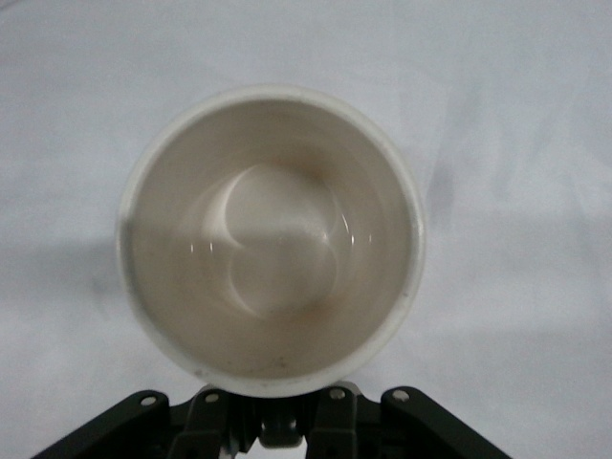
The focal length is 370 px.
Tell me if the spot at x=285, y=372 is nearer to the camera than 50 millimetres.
Nope

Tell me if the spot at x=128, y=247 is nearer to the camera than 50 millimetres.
Nope

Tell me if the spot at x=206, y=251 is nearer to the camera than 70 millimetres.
Nope

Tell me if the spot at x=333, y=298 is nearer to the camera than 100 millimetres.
Nope

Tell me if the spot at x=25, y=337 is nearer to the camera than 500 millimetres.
Yep

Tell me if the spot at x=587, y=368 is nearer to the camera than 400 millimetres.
Yep

